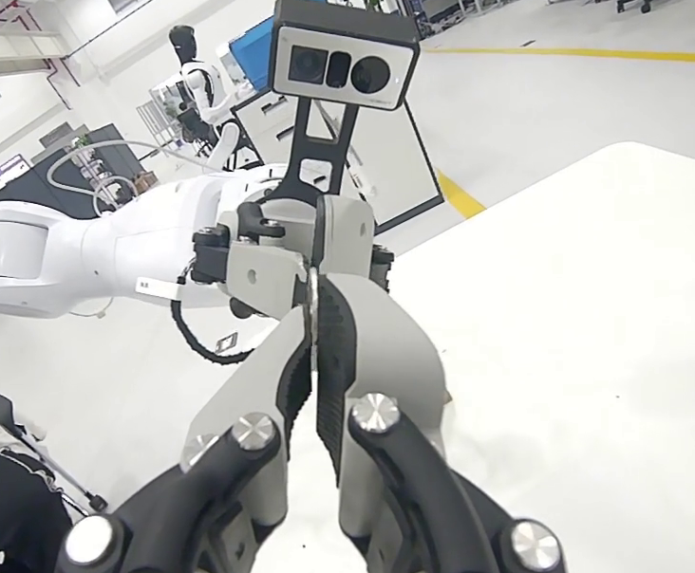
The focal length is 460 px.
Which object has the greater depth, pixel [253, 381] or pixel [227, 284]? pixel [227, 284]
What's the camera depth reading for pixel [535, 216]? about 0.593m
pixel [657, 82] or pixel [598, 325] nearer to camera pixel [598, 325]
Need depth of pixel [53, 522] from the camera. about 1.071m
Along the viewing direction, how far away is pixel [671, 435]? about 0.312m
